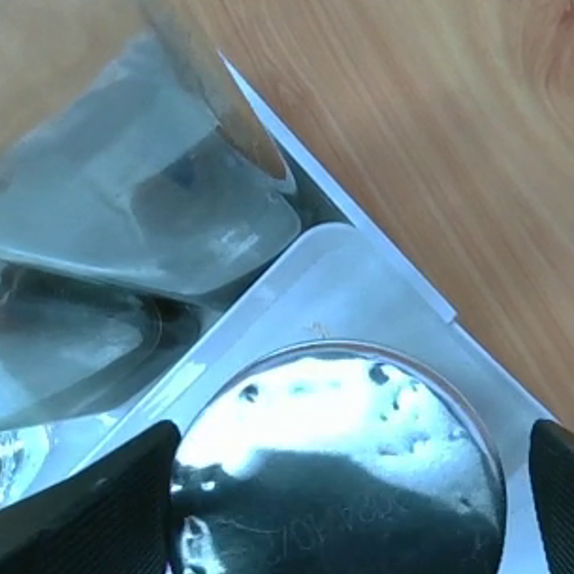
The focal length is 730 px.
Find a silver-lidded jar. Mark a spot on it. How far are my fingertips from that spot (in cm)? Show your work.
Where the fingertips would meet: at (357, 444), depth ≈ 14.9 cm
Silver-lidded jar: at (334, 527), depth ≈ 11.6 cm
Ahead = object depth − fingertip depth = 11.6 − 14.9 = -3.3 cm
Right of the fingertips ≈ -0.3 cm
Down from the fingertips ≈ 0.9 cm
Straight-line distance = √(ahead² + right² + down²) = √((-3.3)² + (-0.3)² + 0.9²) = 3.4 cm
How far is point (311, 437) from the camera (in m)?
0.12
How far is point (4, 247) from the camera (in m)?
0.12
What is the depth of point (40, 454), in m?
0.28
